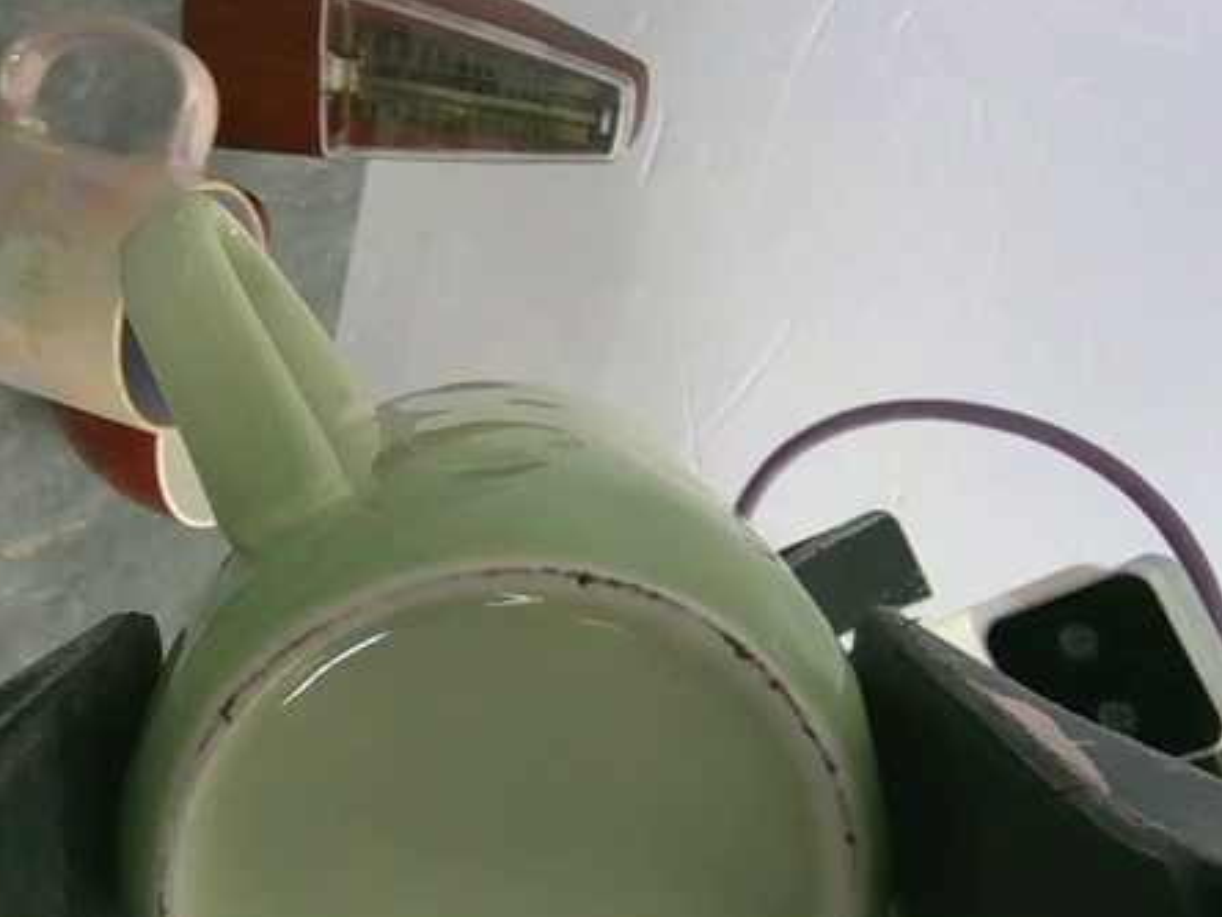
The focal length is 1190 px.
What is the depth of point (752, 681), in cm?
11.3
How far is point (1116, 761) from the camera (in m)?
0.092
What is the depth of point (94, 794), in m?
0.116
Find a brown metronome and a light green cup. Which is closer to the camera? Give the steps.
Brown metronome: at (378, 59), depth ≈ 53.0 cm
Light green cup: at (507, 810), depth ≈ 11.4 cm
Compare the depths: 11.4 < 53.0
Closer to the camera: light green cup
